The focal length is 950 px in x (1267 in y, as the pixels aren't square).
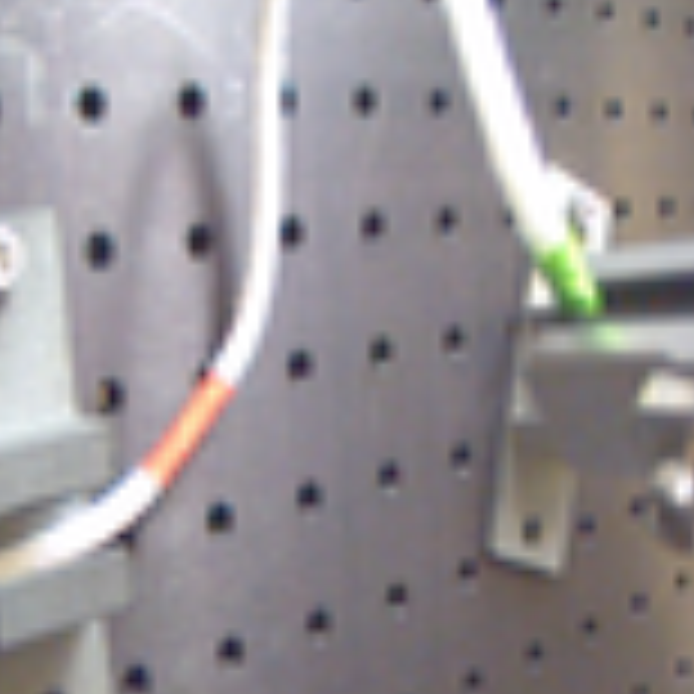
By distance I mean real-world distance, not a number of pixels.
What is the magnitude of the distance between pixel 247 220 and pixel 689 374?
0.437 feet

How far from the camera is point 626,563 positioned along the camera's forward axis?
0.978 feet

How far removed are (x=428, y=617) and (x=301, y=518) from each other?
0.150ft

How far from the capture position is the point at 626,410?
4.83 inches

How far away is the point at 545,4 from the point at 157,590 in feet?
0.584

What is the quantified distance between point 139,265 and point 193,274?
1.3 cm

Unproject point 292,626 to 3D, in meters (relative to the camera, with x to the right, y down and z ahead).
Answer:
(-0.013, 0.052, 0.230)

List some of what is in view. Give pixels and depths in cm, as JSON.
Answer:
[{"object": "clip", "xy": [22, 455], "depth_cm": 16.9}]

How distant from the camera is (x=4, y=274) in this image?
0.597 ft

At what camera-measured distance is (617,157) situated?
11.68 inches

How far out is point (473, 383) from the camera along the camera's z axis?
0.262 meters

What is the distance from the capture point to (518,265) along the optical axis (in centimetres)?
27.2

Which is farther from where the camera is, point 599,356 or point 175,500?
point 175,500

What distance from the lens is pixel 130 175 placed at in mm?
207

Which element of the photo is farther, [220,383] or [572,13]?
[572,13]

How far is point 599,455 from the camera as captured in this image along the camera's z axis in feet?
0.430

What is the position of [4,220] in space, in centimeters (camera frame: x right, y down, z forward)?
(-7.2, -2.0, 18.9)

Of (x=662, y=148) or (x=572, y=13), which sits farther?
(x=662, y=148)
